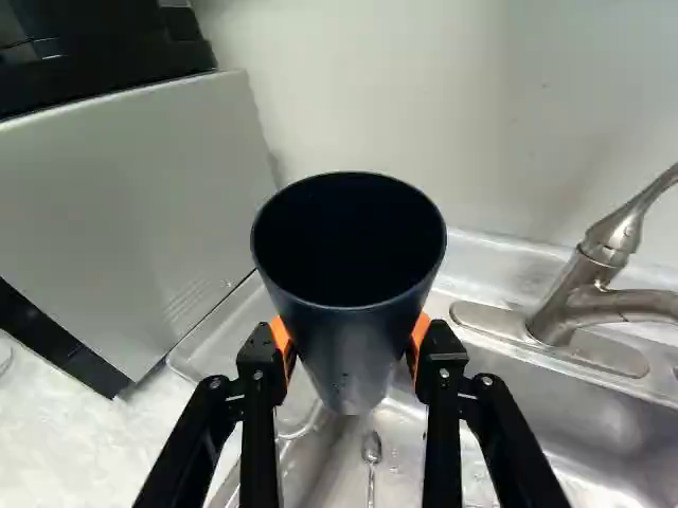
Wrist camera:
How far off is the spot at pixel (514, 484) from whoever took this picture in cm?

9

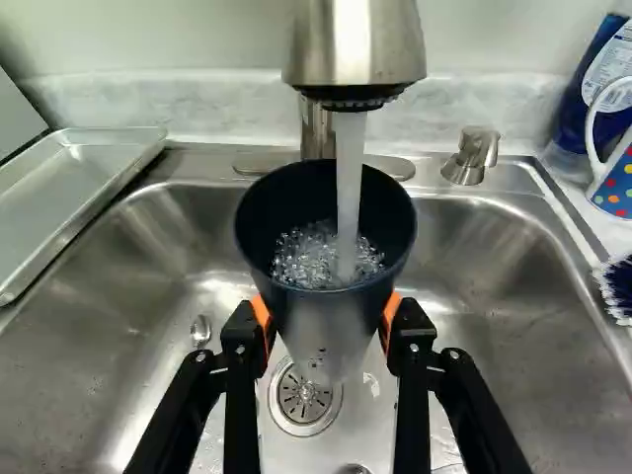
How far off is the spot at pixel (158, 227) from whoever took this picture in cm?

35

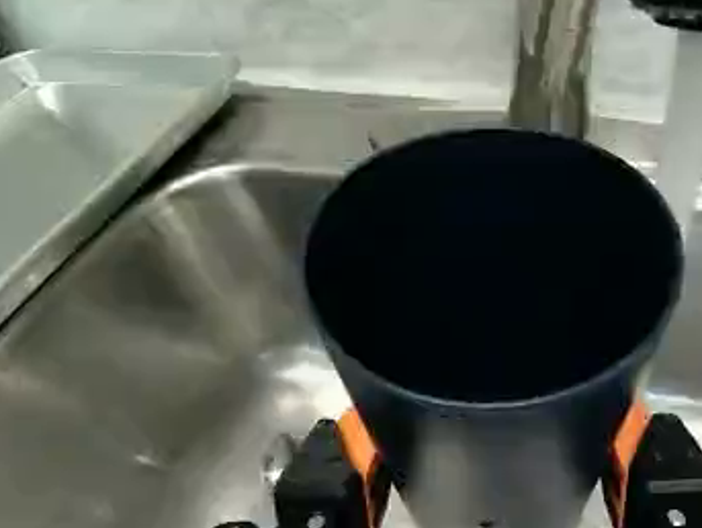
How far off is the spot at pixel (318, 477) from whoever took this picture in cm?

13

